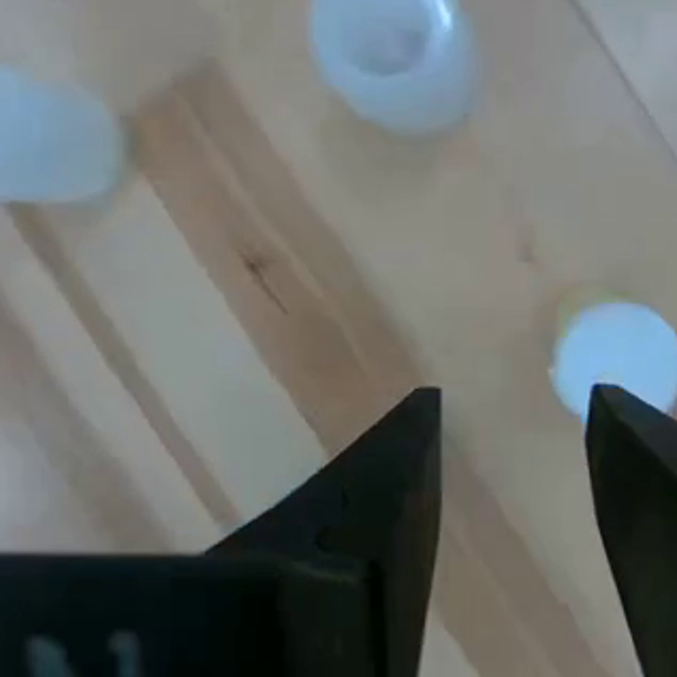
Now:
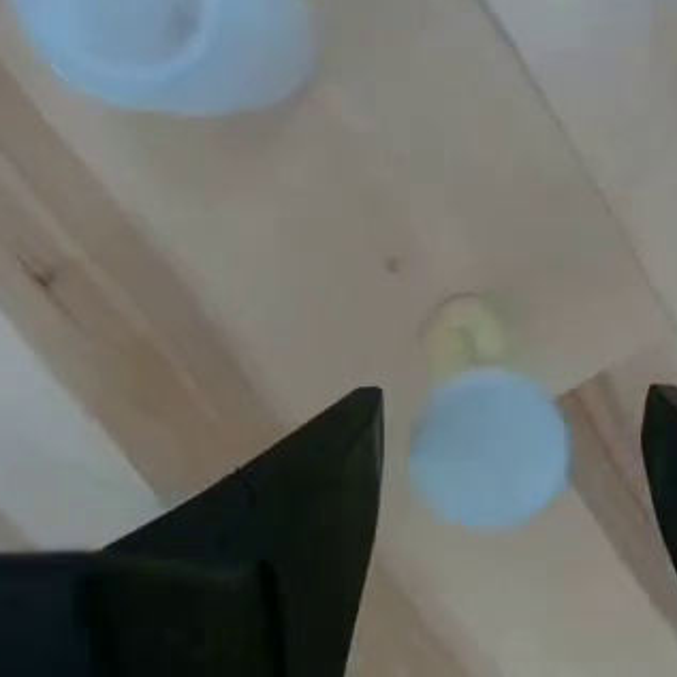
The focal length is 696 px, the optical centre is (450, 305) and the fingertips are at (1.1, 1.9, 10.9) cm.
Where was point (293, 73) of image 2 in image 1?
[462, 103]
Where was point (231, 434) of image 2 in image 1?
[386, 394]
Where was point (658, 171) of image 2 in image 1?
out of view
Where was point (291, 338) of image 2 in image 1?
[440, 314]
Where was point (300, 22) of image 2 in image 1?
[471, 64]
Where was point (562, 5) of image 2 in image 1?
[672, 52]
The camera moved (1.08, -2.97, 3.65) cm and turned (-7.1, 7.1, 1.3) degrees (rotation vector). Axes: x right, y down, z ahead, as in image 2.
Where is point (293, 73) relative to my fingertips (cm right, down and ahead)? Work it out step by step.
Match in image 1: (462, 103)
Lens distortion: small
Corrected for the turn = (462, 103) rotated by (7.1, -7.1, -1.3) degrees = (368, 5)
Disparity in x = 368 - 293 = 75 px
Pixels from centre = 368 - 450 = -82 px
Depth = (focal length * move right - pixels from centre * move ahead) / disparity = (696 * 1.08 - (-82) * 3.65) / 75 = (751.68 - (-299.3)) / 75 = 1050.98 / 75 = 14.0 cm
Right of the camera = (x - centre x) * depth / focal length = (293 - 450) * 14.0 / 696 = -3.2 cm
Down from the camera = (y - centre y) * depth / focal length = (73 - 305) * 14.0 / 696 = -4.7 cm
From the fingertips = (right, down, depth) - fingertips = (-3.2, -4.7, 14.0) - (1.1, 1.9, 10.9) = (-4.3, -6.6, 3.1) cm
Between the fingers? no
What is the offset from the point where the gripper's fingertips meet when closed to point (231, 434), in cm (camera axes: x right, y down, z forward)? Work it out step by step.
Match in image 1: (386, 394)
Lens distortion: small
Corrected for the turn = (386, 394) rotated by (7.1, -7.1, -1.3) degrees = (299, 310)
Disparity in y = 310 - 434 = -124 px
Pixels from centre = 310 - 305 = 5 px
Depth = (focal length * move down - pixels from centre * move ahead) / disparity = (696 * (-2.97) - 5 * 3.65) / (-124) = (-2067.12 - 18.25) / (-124) = -2085.37 / (-124) = 16.8 cm
Right of the camera = (x - centre x) * depth / focal length = (231 - 450) * 16.8 / 696 = -5.3 cm
Down from the camera = (y - centre y) * depth / focal length = (434 - 305) * 16.8 / 696 = 3.1 cm
From the fingertips = (right, down, depth) - fingertips = (-5.3, 3.1, 16.8) - (1.1, 1.9, 10.9) = (-6.4, 1.2, 5.9) cm
Between the fingers? no
